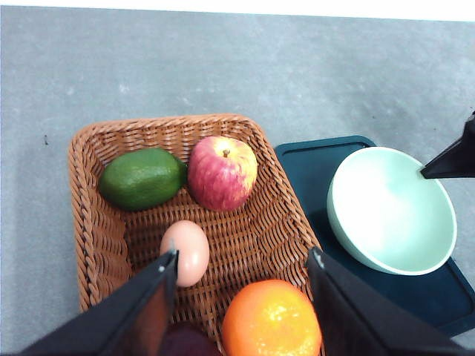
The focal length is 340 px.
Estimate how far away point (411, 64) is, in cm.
68.0
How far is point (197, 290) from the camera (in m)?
0.314
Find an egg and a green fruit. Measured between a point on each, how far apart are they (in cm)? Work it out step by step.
Egg: pixel (183, 236), depth ≈ 29.8 cm
Green fruit: pixel (142, 178), depth ≈ 31.4 cm
Offset in the image plane ≈ 6.6 cm
Depth offset = 31.4 - 29.8 = 1.6 cm
Distance = √(offset in the image plane² + depth offset²) = √(6.6² + 1.6²) = 6.8 cm
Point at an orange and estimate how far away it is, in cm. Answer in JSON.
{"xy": [269, 318], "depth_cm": 25.3}
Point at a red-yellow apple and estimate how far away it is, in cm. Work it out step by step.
Pixel: (223, 162)
Edges: (222, 136), (222, 210)
Apparent size = 210 - 136 = 74 px
True size ≈ 7.5 cm
Depth = focal length · true size / apparent size = 340 · 7.5 / 74 = 34.5 cm
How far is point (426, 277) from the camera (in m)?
0.388
